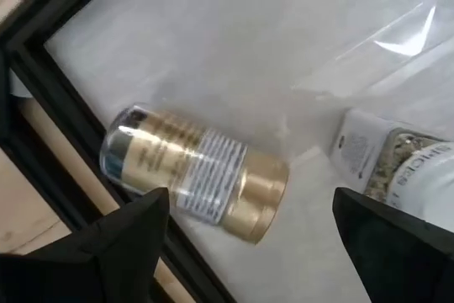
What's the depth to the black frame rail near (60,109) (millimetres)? About 208 millimeters.
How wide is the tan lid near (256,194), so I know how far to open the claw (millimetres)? About 27 millimeters.
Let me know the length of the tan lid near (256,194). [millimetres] About 54 millimeters.
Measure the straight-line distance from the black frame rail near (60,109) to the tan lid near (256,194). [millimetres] About 164 millimeters.
